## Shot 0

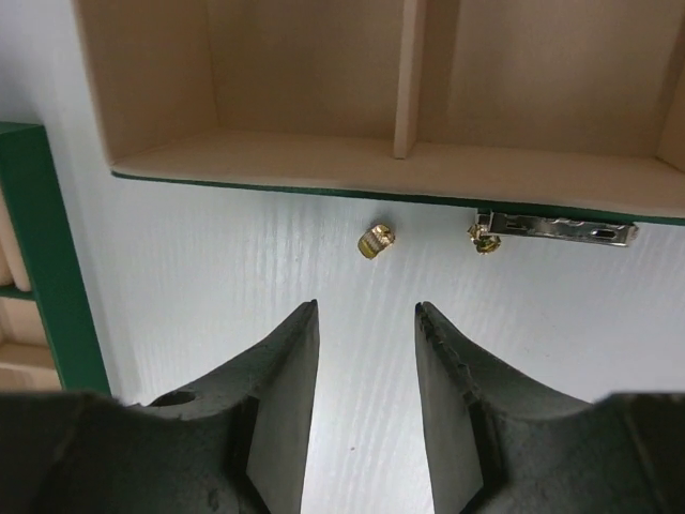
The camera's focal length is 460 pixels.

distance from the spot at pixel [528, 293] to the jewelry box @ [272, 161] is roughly 11.0 centimeters
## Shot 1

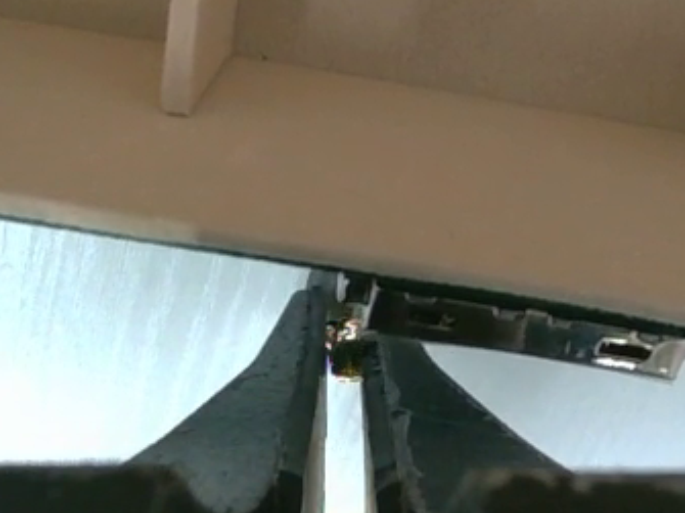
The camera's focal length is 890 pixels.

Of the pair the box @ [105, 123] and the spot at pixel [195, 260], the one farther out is the spot at pixel [195, 260].
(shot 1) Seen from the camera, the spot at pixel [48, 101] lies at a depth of 9.9 centimeters.
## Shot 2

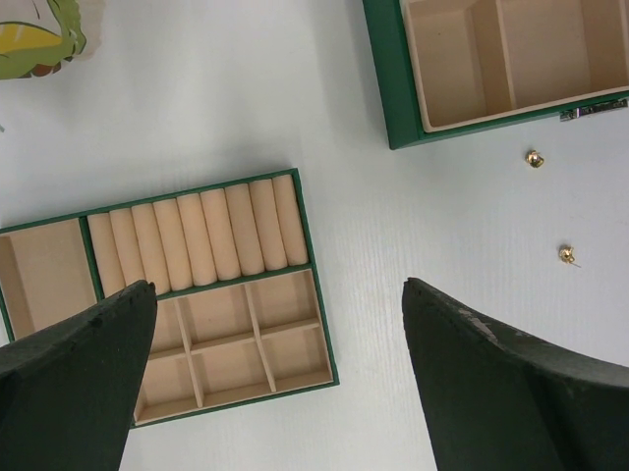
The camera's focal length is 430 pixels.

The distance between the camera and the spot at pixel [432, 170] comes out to 31.8 centimeters.
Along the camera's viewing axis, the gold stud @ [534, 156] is 32.4 centimeters out.
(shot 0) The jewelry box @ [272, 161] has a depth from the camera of 12.5 centimeters.
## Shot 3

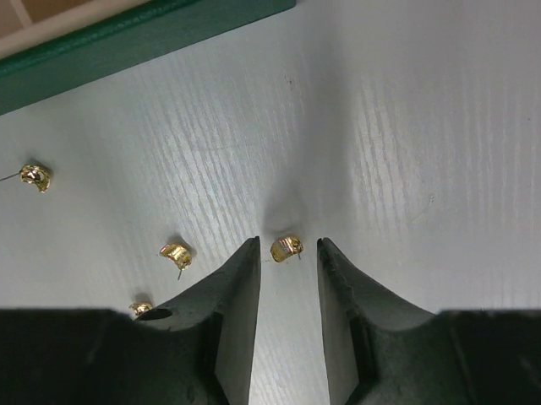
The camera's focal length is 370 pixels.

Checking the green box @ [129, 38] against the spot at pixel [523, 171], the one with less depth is the green box @ [129, 38].
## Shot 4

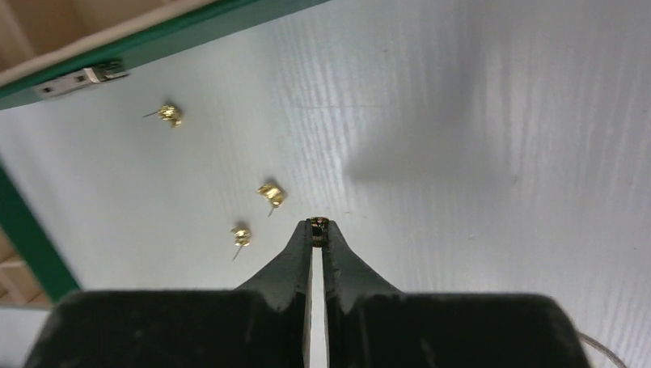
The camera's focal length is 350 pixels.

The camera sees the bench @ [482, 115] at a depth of 13.9 centimeters.
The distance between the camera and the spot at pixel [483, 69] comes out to 13.2 centimeters.
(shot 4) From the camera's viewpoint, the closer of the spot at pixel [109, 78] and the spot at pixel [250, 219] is the spot at pixel [109, 78].
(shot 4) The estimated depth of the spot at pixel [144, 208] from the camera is 22.5 centimeters.
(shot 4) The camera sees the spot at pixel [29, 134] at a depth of 23.0 centimeters.
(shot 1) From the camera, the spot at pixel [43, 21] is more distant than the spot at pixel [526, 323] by 3.9 centimeters.
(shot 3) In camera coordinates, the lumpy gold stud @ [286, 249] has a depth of 16.3 centimeters.
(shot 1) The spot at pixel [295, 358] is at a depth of 10.9 centimeters.
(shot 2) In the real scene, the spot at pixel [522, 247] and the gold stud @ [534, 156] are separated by 6.8 centimeters, point to point.
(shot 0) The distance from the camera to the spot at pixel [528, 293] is 17.3 centimeters.
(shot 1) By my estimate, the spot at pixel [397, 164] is 9.9 centimeters from the camera.
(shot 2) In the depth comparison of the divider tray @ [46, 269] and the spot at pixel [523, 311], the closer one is the divider tray @ [46, 269].
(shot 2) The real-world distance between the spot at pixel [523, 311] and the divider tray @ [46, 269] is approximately 35.5 centimeters.
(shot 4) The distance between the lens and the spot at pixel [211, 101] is 17.5 centimeters.
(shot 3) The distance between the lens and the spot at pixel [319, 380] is 18.9 centimeters.
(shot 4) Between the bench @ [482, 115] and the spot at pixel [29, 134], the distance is 27.5 centimeters.
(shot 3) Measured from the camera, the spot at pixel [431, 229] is 15.4 centimeters away.
